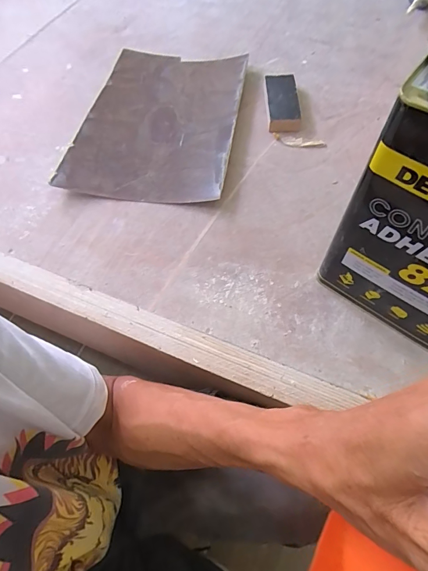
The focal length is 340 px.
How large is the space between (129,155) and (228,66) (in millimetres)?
293

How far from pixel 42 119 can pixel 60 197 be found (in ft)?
0.688

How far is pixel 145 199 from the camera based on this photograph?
50.5 centimetres

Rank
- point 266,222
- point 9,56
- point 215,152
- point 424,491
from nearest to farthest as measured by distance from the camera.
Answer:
point 424,491
point 266,222
point 215,152
point 9,56

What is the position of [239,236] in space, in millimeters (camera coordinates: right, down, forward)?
(35, -68, 473)

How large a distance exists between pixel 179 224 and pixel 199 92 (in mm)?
307

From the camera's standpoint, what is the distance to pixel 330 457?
159 millimetres

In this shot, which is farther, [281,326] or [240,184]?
[240,184]

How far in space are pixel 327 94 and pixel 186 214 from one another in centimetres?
38.2

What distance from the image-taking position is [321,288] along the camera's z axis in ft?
1.403

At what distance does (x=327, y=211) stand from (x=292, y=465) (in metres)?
0.388

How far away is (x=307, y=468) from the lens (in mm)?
169

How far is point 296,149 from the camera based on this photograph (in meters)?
0.557

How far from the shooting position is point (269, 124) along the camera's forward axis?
1.864ft

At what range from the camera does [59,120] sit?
604 mm

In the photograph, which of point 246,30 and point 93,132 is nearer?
point 93,132

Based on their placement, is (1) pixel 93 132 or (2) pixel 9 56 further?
(2) pixel 9 56

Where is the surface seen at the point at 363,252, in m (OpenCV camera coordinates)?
(0.148, -0.033, 0.338)

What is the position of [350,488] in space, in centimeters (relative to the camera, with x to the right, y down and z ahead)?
(5.8, 8.7, 14.6)

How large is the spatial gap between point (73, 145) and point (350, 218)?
0.447 meters

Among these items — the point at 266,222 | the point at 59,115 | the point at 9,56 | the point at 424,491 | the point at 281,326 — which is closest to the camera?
the point at 424,491

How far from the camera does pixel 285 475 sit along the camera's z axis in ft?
0.594

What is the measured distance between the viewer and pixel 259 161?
1.778 ft
